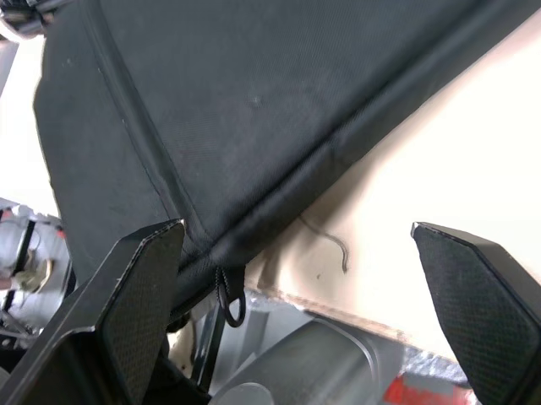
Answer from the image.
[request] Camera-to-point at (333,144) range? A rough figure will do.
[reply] 11 cm
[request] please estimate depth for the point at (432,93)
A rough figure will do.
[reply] 11 cm
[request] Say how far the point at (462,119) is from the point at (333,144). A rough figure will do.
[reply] 5 cm
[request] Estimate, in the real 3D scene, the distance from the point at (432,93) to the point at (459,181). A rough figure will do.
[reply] 3 cm
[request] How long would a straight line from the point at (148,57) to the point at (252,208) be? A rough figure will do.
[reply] 11 cm
